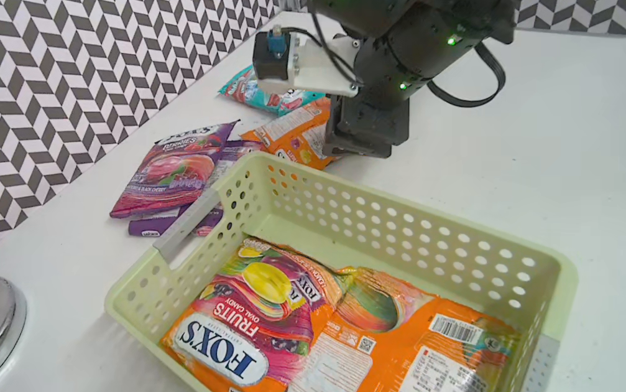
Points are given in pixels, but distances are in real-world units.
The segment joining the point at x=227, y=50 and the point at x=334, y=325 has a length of 64.8 centimetres.
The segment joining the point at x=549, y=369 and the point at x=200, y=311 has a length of 26.3 centimetres.
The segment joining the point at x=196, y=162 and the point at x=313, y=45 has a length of 23.9 centimetres.
